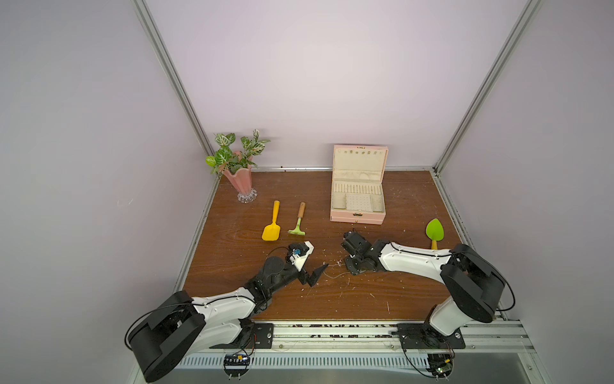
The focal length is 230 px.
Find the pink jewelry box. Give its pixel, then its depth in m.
(358, 193), 1.049 m
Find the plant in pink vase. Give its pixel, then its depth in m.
(237, 166), 0.966 m
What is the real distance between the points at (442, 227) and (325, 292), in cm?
57.7
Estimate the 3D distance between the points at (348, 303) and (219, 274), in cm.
50.0
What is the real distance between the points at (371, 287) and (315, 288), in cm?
20.7
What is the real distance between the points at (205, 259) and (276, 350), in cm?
44.7
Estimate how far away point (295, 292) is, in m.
0.847
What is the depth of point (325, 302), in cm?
82.1
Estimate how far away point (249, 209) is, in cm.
108.3
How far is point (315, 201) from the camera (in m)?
1.099
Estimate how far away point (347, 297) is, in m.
0.832
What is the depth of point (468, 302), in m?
0.450
